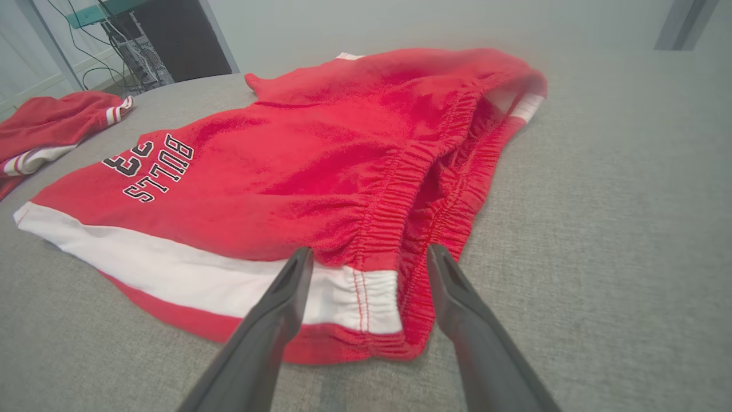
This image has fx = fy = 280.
Question: Please compare the spot at (441, 265) and the spot at (641, 279) and say which is nearer to the camera.
Answer: spot at (441, 265)

Question: How far is the spot at (242, 220) from me, looking through this camera? Measure in cm. Round it.
Answer: 14

Question: Between the spot at (150, 30) and the spot at (111, 138), which is further from where the shot was taken?
Answer: spot at (150, 30)

Question: Is the spot at (545, 347) nearer the camera than the spot at (522, 221) is? (Y/N)
Answer: Y

Question: Estimate, in the real 3D scene, the distance from the spot at (441, 265) to the spot at (111, 138). Measure in cm. Round it.
Answer: 42

Question: The spot at (545, 347) and the spot at (641, 279): distance? Measure in cm. Round it.
Answer: 5

